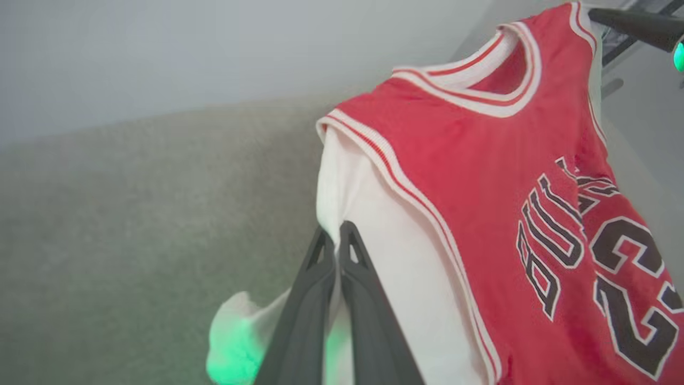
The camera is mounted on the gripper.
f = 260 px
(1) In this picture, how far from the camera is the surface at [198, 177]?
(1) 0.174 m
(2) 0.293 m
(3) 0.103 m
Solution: (1)
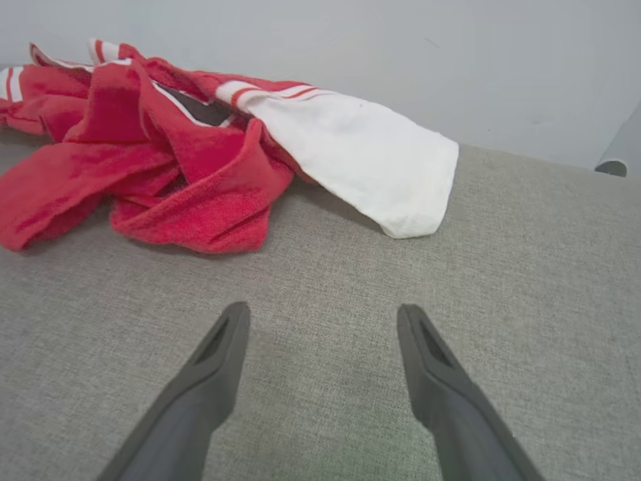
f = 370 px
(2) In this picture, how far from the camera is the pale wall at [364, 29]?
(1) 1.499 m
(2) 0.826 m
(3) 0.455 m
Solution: (3)
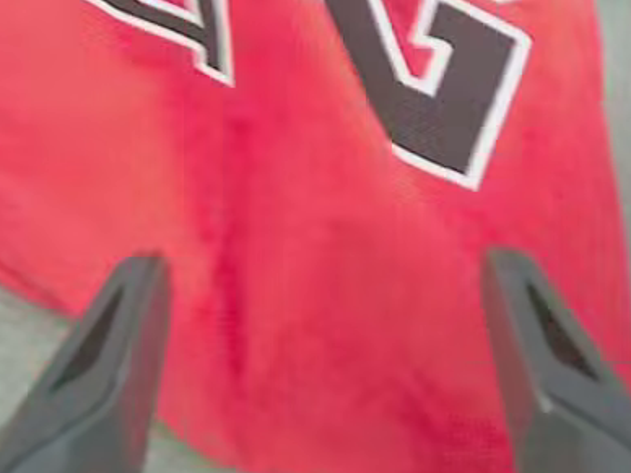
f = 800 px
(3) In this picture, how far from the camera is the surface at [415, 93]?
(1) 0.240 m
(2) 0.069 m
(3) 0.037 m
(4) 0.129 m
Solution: (1)
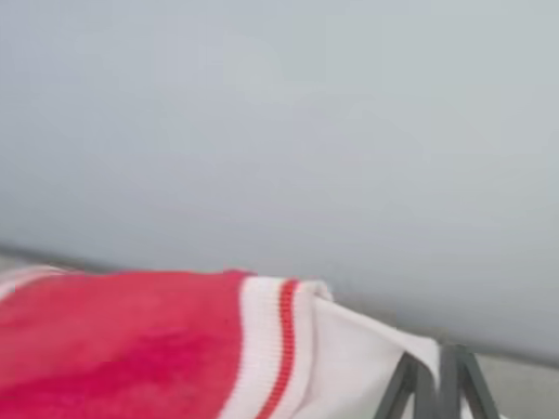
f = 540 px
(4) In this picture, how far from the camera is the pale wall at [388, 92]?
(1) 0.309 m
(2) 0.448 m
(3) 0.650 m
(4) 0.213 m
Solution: (1)
